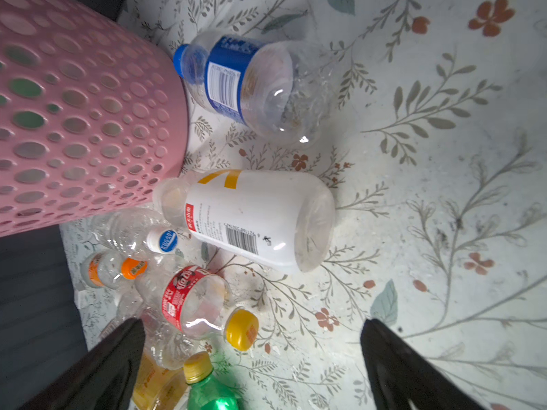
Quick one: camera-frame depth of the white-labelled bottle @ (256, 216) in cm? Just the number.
14.1
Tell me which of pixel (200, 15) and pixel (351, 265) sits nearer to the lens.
pixel (351, 265)
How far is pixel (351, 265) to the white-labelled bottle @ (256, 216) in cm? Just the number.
9.0
